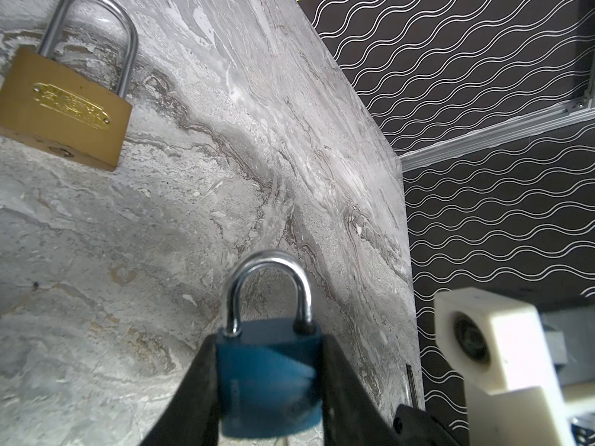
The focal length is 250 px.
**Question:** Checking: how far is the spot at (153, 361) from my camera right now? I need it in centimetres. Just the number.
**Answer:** 15.9

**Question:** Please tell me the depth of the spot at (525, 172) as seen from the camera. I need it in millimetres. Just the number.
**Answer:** 638

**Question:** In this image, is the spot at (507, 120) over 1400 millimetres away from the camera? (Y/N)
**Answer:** N

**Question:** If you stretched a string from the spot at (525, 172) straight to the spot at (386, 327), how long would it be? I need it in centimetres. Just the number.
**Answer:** 49.9

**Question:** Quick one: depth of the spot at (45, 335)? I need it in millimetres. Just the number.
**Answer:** 119

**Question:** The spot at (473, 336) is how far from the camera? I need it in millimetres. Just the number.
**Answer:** 115

